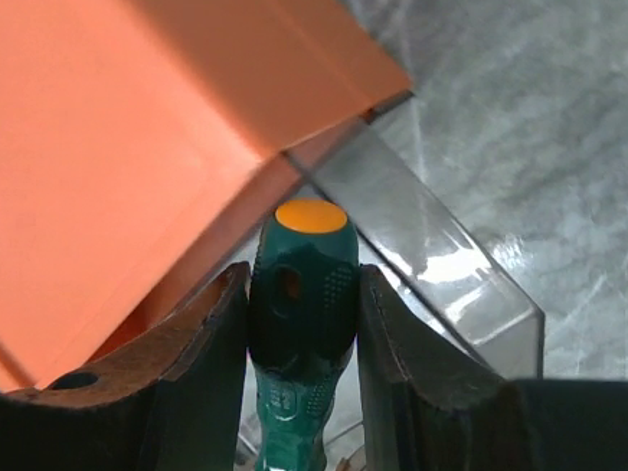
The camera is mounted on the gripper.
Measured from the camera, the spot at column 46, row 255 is 19 centimetres away.
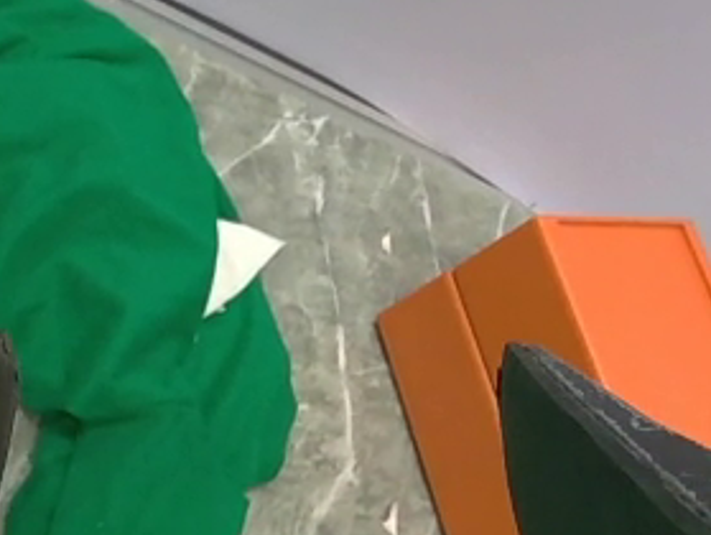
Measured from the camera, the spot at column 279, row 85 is 70 centimetres away.
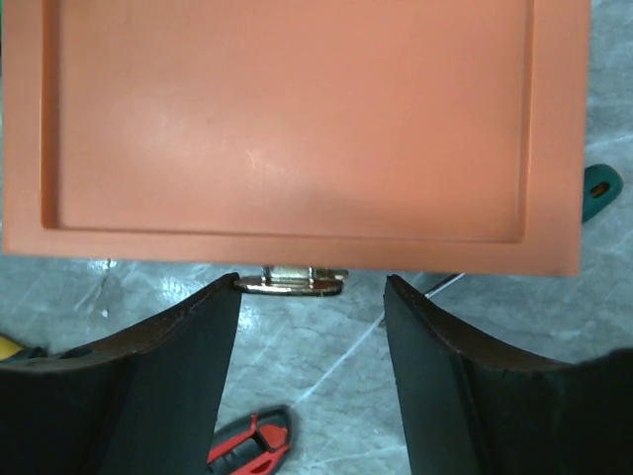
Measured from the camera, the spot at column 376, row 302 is 25 centimetres away.
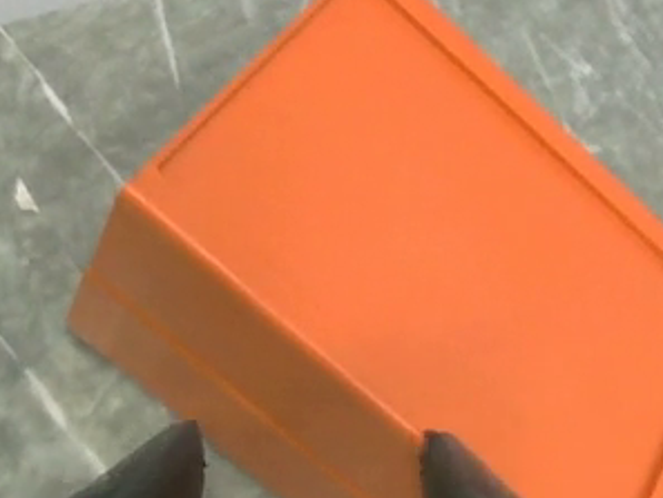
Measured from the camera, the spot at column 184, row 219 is 29 centimetres away.
